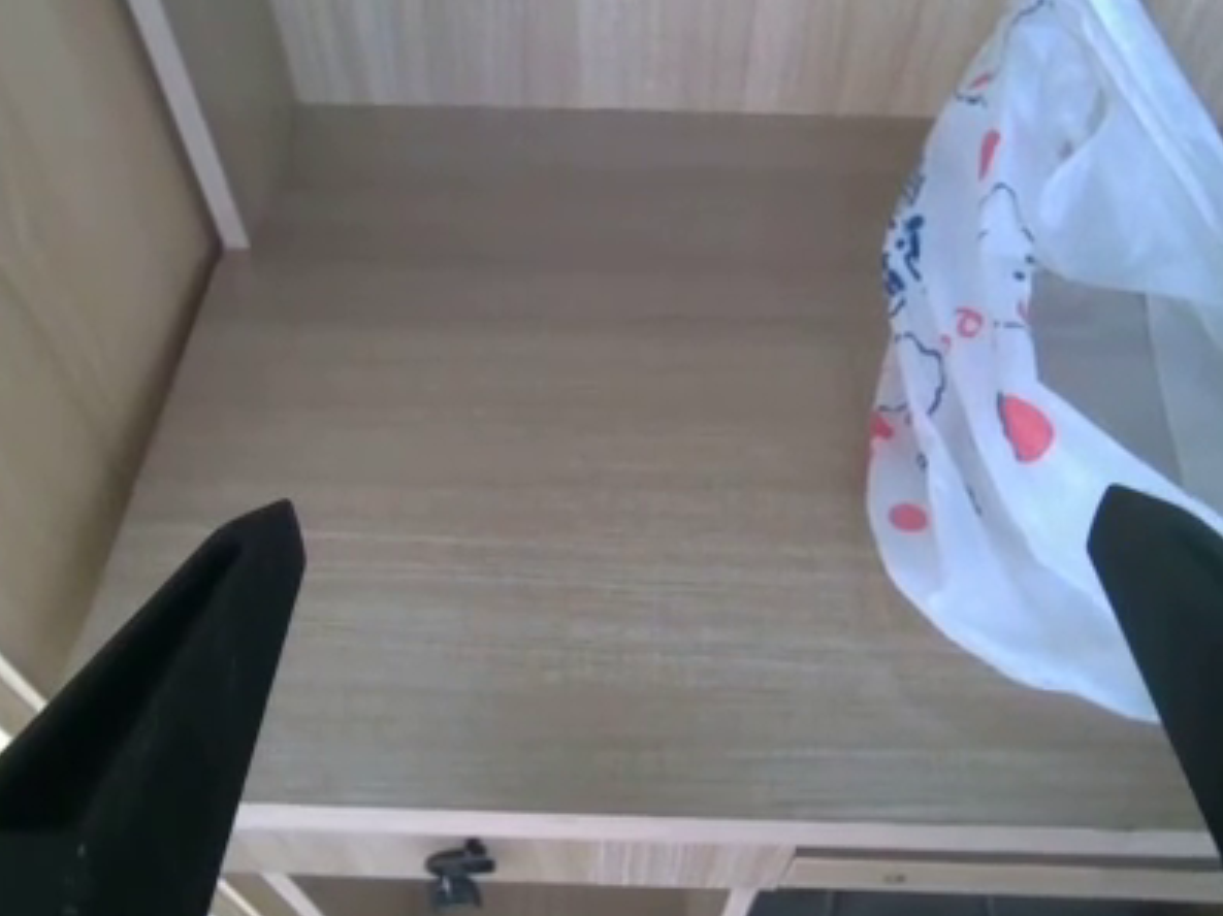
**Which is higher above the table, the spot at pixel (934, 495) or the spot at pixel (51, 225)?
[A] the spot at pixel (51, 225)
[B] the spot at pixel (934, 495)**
[A] the spot at pixel (51, 225)

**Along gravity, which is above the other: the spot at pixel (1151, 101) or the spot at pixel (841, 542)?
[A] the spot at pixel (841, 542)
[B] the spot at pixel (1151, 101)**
[B] the spot at pixel (1151, 101)

